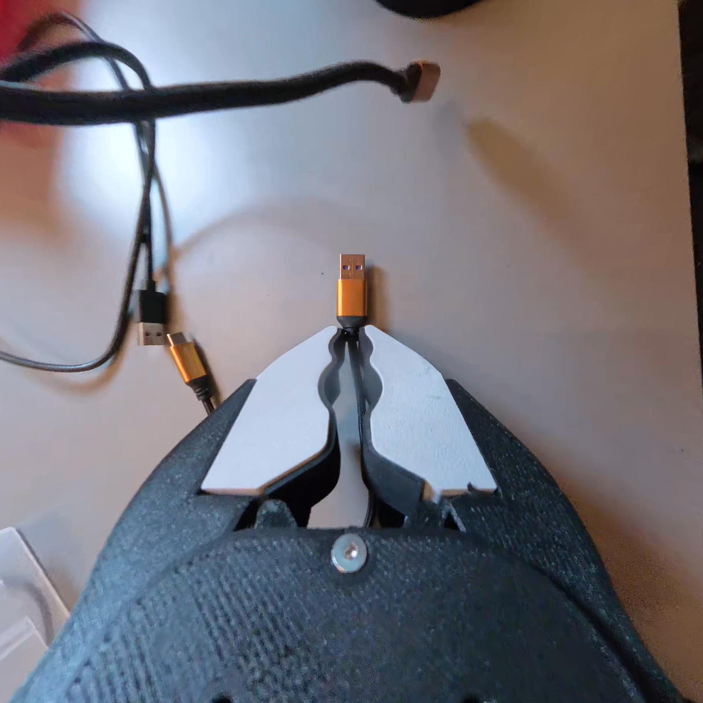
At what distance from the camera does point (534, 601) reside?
0.146 ft

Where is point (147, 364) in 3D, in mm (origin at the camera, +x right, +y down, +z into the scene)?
(-120, 8, 173)

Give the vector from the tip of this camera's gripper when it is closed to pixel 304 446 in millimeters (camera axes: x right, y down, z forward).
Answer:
(-11, 33, -71)

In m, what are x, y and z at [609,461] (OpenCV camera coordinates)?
(0.116, 0.049, 0.132)

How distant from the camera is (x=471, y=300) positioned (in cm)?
14.1

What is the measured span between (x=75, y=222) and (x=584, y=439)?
0.30 meters

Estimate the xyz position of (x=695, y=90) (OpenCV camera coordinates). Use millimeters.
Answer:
(150, -114, 129)

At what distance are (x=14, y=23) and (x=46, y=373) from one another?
0.21 m

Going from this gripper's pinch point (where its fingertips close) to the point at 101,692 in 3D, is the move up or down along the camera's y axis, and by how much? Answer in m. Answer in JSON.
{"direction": "down", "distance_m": 0.052}

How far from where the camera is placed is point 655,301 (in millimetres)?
127

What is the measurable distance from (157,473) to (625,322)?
0.591 ft

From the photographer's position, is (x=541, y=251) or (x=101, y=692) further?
(x=541, y=251)

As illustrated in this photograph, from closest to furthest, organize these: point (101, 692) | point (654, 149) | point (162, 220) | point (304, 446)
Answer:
point (101, 692) < point (304, 446) < point (654, 149) < point (162, 220)

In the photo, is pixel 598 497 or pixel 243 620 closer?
pixel 243 620

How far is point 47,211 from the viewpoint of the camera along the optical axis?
18.0 centimetres

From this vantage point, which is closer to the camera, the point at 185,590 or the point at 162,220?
the point at 185,590

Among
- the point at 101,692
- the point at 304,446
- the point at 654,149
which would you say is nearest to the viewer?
the point at 101,692

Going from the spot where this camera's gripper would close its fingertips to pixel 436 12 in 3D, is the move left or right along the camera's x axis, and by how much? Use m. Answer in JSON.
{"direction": "right", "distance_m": 0.040}

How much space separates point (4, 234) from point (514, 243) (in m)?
0.30

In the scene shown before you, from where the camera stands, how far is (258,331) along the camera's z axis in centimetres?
16.0

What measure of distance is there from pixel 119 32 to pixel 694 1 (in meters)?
0.28

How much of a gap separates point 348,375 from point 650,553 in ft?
0.51

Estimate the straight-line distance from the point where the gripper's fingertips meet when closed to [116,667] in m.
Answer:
0.12

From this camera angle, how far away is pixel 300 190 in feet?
0.50

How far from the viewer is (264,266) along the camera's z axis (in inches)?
6.23

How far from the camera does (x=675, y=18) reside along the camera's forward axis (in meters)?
0.12

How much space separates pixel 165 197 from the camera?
0.17 meters
